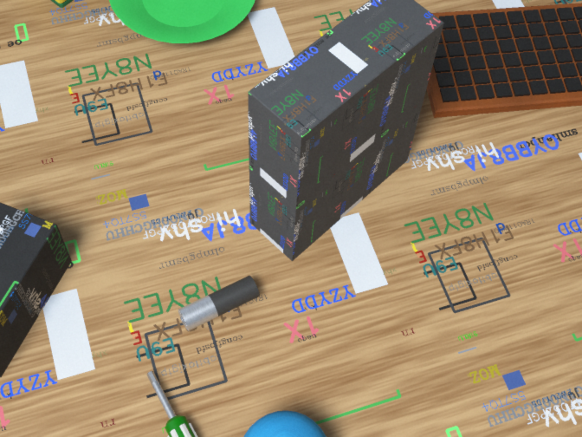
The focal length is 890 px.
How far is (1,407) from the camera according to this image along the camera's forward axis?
74.8cm

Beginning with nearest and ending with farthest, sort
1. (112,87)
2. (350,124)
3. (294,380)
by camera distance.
(350,124) < (294,380) < (112,87)

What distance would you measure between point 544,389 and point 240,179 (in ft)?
1.121

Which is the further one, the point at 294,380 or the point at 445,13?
the point at 445,13

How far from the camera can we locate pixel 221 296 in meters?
0.780

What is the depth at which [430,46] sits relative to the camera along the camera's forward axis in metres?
0.717

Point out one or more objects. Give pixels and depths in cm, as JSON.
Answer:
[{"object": "keyboard", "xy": [562, 57], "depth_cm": 93.0}, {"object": "battery", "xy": [218, 303], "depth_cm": 77.7}, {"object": "box", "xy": [337, 120], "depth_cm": 67.4}]

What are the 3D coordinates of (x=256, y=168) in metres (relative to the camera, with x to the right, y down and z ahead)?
(-0.028, -0.042, 0.744)

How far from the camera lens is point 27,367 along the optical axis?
30.12 inches

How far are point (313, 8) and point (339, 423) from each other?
46.1 centimetres

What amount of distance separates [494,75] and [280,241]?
11.67 inches

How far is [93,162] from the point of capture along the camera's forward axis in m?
0.867

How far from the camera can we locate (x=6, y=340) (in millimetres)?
742

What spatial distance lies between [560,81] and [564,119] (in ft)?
0.128

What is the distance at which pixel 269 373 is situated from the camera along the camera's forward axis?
0.769m

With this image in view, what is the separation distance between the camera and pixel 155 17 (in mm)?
953

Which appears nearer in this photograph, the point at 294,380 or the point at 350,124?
the point at 350,124

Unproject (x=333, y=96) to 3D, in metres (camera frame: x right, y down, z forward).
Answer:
(0.032, -0.091, 0.664)
